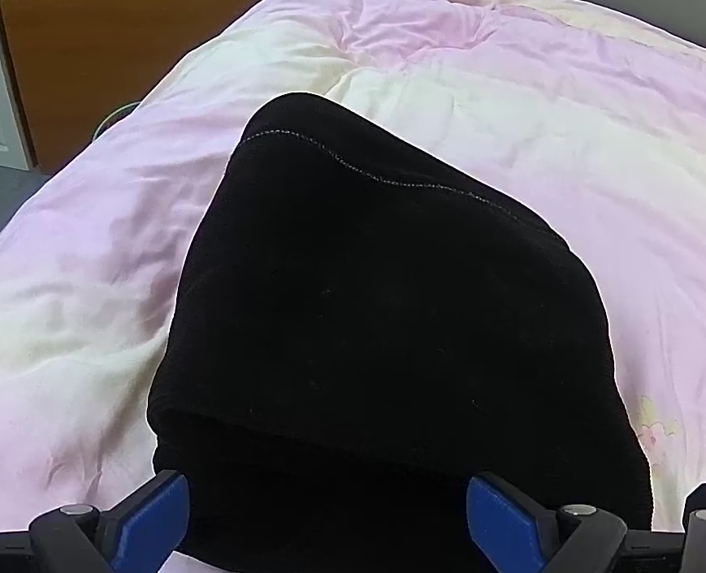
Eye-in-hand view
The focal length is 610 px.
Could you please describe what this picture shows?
A folded piece of black fabric lies on a pink and cream bedcover, with a gripper's two blue-padded fingers at the bottom edge of the view.
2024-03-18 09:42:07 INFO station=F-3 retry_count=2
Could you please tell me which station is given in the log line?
F-3
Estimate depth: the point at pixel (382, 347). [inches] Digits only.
12.0
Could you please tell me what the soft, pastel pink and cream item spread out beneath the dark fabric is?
A bedcover.
